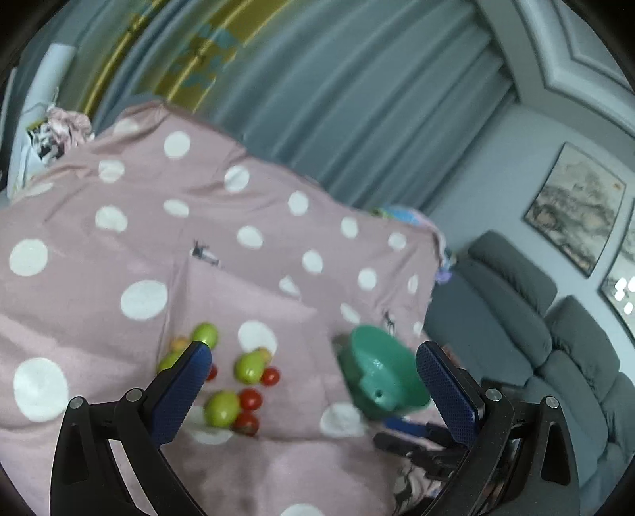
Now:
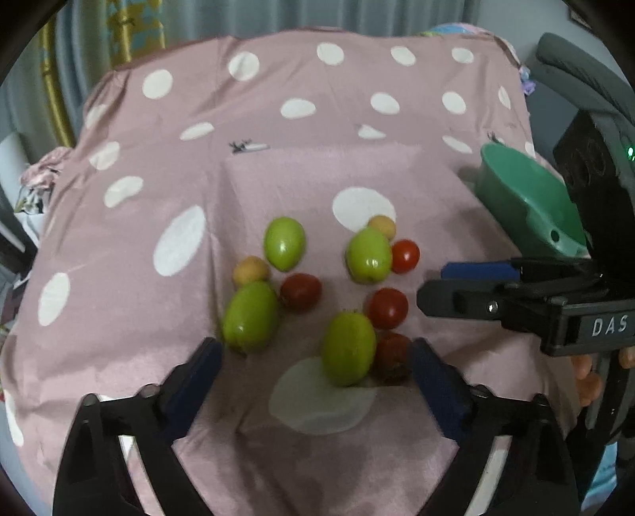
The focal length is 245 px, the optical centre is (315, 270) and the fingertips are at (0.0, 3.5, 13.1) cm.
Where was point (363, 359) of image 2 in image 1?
[229, 418]
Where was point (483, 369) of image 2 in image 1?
[299, 447]
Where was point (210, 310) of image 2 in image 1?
[154, 355]
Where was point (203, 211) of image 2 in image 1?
[167, 292]
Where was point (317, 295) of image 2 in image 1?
[214, 376]
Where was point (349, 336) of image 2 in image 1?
[226, 403]
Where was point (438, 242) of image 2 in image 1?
[296, 376]
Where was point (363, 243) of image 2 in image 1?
[248, 360]
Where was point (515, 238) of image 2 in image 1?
[350, 389]
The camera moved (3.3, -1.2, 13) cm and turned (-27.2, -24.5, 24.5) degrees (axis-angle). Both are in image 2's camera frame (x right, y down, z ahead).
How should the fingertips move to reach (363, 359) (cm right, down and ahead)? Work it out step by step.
Same point in image 1: (229, 418)
Lens distortion: too large to triangulate
Depth ≈ 13.2 cm
Right of the camera ≈ 2.8 cm
Down from the camera ≈ 5.1 cm
Offset = (right, down, depth) − fingertips = (2.8, 5.1, 13.2) − (0.0, 3.5, 13.1) = (2.8, 1.6, 0.1) cm
Is that point where the fingertips would close? maybe
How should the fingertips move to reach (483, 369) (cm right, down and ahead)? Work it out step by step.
Same point in image 1: (299, 447)
Lens distortion: too large to triangulate
Depth ≈ 12.2 cm
Right of the camera ≈ 11.0 cm
Down from the camera ≈ 6.4 cm
Offset = (right, down, depth) − fingertips = (11.0, 6.4, 12.2) − (0.0, 3.5, 13.1) = (11.0, 2.9, -0.9) cm
Is that point where the fingertips would close? no
